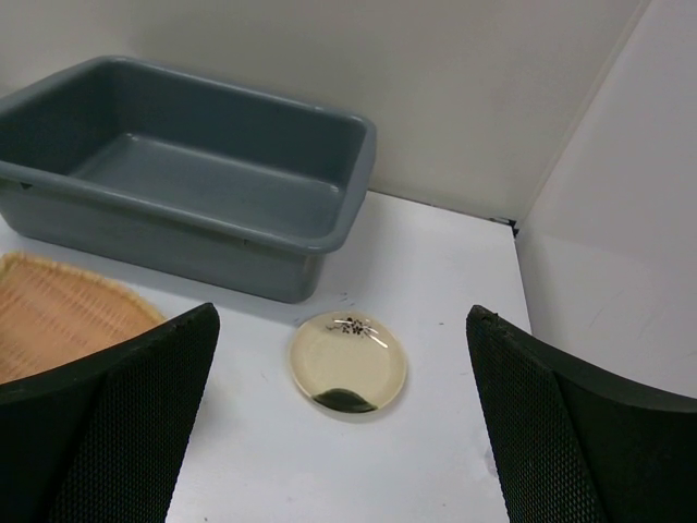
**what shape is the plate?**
round

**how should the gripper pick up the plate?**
gently, by its rim

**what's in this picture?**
a grey plastic bin, a small cream plate with a dark pattern and part of a woven basket sit on a white surface, with two black gripper fingers in front.

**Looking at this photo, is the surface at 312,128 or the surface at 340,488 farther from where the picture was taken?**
The surface at 312,128.

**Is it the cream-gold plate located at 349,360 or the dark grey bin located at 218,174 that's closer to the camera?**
The cream-gold plate.

